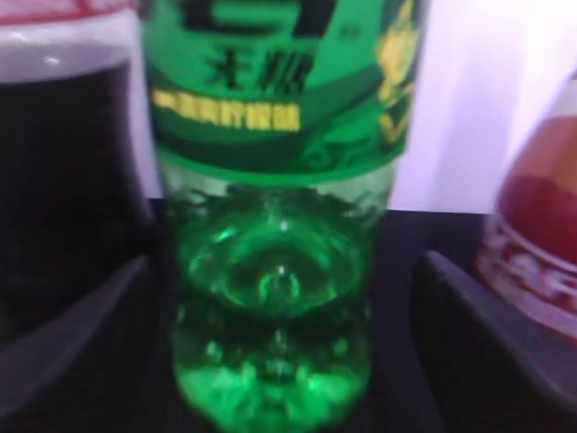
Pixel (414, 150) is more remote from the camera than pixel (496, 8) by 46 mm.
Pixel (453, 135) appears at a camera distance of 277 mm.
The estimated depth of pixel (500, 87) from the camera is 261 mm.
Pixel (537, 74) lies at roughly 256 mm from the camera.
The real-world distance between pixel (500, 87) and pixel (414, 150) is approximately 59 mm.
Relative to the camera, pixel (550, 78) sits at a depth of 257 mm.
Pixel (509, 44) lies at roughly 246 mm from the camera.
